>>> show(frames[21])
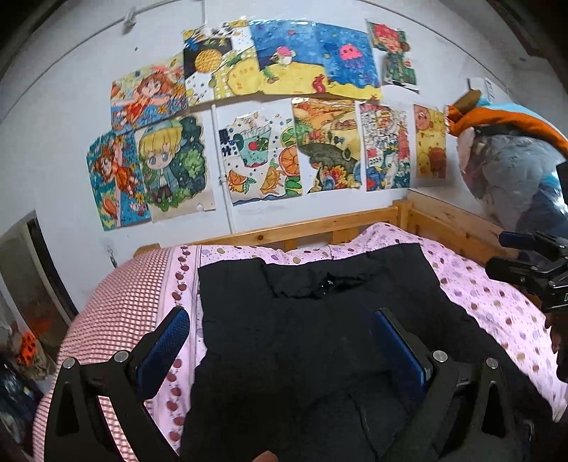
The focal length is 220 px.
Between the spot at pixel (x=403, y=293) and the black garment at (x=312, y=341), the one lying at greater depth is the spot at pixel (x=403, y=293).
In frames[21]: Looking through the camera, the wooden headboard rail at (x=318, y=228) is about 78 cm away.
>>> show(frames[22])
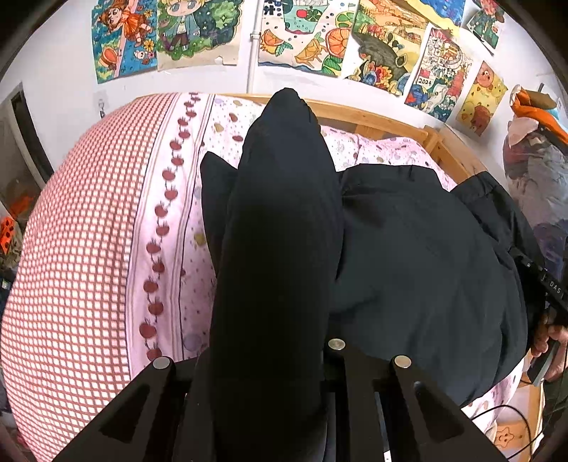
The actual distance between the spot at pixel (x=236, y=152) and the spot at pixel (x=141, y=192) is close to 17 cm.
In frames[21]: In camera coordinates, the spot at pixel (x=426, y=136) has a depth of 77 cm.
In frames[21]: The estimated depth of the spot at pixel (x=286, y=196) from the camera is 78 cm.
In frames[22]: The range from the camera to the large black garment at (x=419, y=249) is 13 cm.
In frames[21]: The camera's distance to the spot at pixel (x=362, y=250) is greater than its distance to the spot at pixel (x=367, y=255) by 8 cm.
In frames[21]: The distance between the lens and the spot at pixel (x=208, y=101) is 57 cm.
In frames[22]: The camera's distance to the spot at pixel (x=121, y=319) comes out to 17 cm.
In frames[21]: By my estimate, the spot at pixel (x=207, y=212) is 74 cm from the camera.
